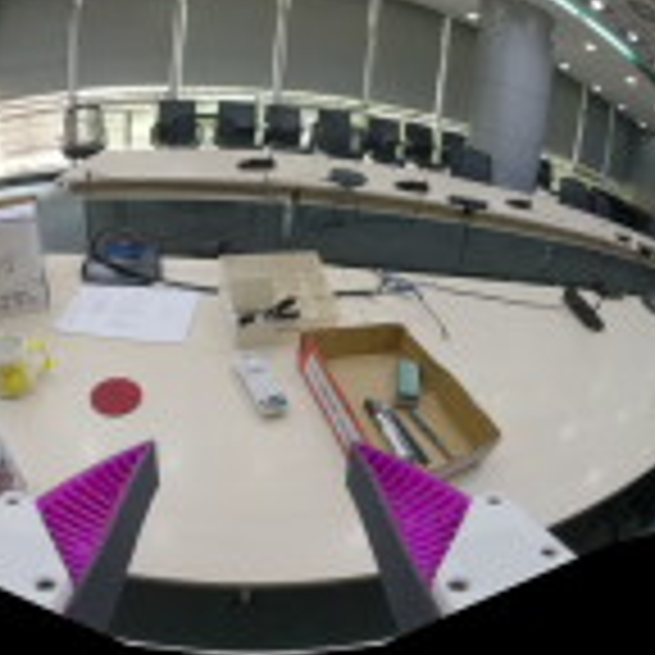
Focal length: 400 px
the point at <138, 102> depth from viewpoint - 400 cm
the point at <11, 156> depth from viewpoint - 365 cm
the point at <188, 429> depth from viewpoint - 57 cm
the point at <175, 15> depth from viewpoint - 353 cm
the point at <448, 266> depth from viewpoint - 248 cm
